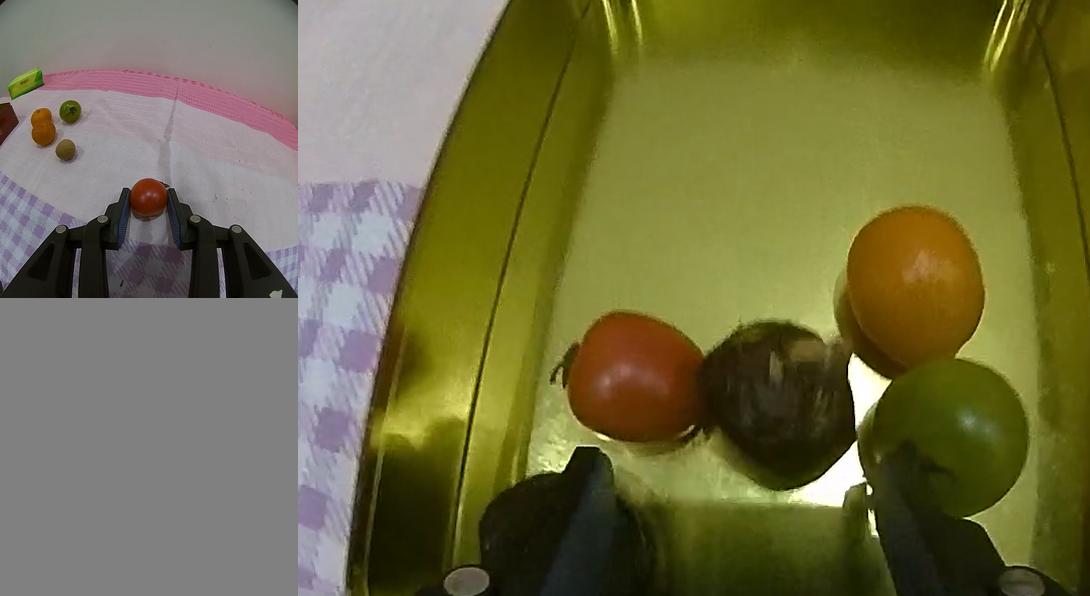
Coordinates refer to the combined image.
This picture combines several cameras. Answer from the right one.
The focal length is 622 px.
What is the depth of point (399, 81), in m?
0.214
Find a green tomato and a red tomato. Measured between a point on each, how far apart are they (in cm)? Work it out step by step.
Green tomato: pixel (950, 434), depth ≈ 12.3 cm
Red tomato: pixel (636, 374), depth ≈ 13.7 cm
Gap in the image plane ≈ 6.8 cm
Depth gap = 13.7 - 12.3 = 1.4 cm
Total distance = sqrt(gap in the image plane^2 + depth gap^2) = sqrt(6.8^2 + 1.4^2) = 6.9 cm
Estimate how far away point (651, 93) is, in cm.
19.9
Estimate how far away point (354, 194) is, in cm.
19.3
